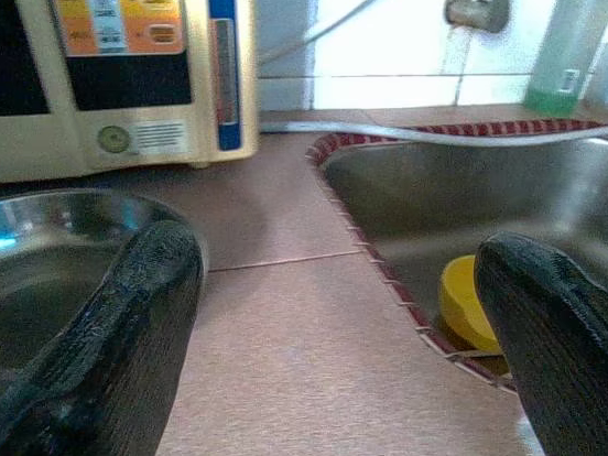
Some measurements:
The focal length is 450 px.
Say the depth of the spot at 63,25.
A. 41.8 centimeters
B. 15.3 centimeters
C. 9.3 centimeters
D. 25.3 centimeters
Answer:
D.
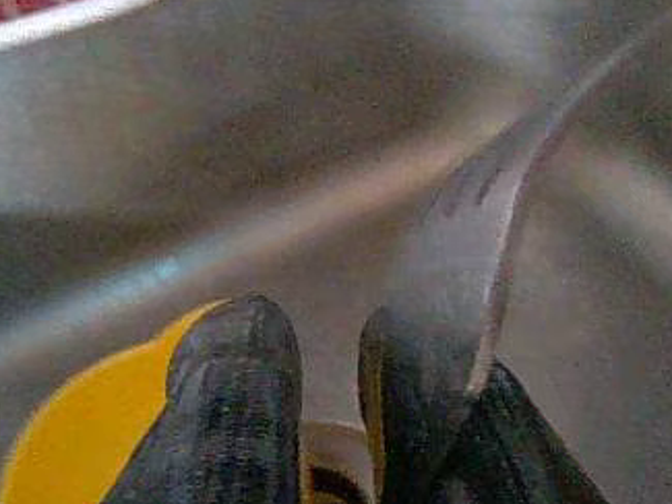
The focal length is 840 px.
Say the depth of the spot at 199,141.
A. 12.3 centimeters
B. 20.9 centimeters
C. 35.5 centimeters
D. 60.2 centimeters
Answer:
C.
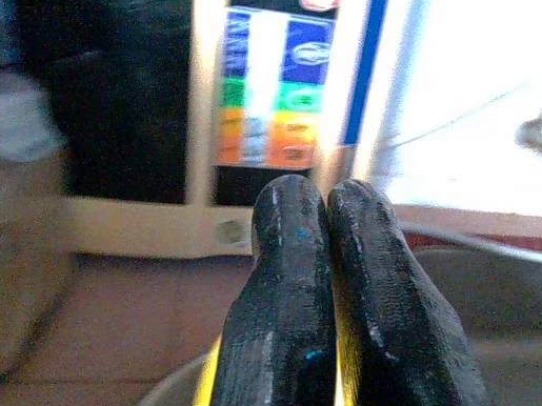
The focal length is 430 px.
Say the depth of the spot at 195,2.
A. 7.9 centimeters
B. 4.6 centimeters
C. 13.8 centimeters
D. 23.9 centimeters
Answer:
D.
